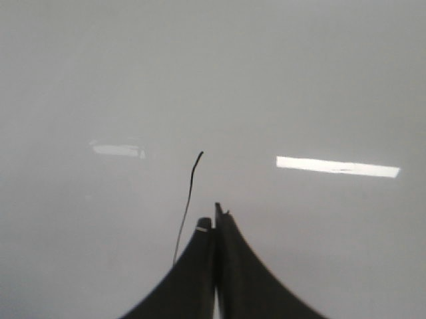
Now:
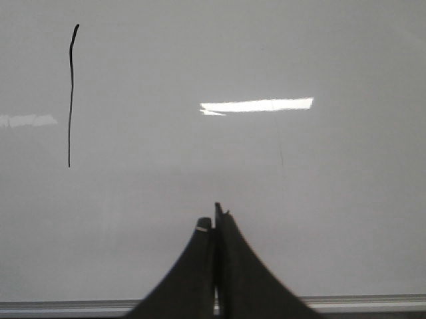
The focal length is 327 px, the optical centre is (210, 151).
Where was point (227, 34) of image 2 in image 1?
[334, 181]
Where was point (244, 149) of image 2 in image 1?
[338, 292]
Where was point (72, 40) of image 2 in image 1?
[196, 162]
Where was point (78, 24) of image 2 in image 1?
[203, 151]
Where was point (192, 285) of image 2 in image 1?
on the gripper
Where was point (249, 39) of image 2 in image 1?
[355, 189]
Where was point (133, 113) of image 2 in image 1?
hidden
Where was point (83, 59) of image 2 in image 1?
[202, 180]
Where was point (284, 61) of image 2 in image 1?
[389, 215]
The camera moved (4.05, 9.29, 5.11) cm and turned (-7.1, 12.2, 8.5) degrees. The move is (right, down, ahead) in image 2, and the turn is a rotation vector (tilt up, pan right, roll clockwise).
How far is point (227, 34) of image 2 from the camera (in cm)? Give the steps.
Match in image 1: (334, 181)
Lens distortion: small
With the camera's turn undone = (334, 181) rotated by (7.1, -12.2, -8.5) degrees = (259, 127)
Shift in y = 127 − 34 = 93 px
Pixels from centre = 127 − 151 = -24 px
Depth = (focal length × move down − pixels from centre × move ahead) / shift = (327 × 9.29 − (-24) × 5.11) / 93 = (3037.83 − (-122.64)) / 93 = 3160.47 / 93 = 34.0 cm
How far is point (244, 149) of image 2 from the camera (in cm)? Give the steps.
Match in image 1: (338, 292)
Lens distortion: small
With the camera's turn undone = (338, 292) rotated by (7.1, -12.2, -8.5) degrees = (274, 226)
Shift in y = 226 − 149 = 77 px
Pixels from centre = 226 − 151 = 75 px
Depth = (focal length × move down − pixels from centre × move ahead) / shift = (327 × 9.29 − 75 × 5.11) / 77 = (3037.83 − 383.25) / 77 = 2654.58 / 77 = 34.5 cm
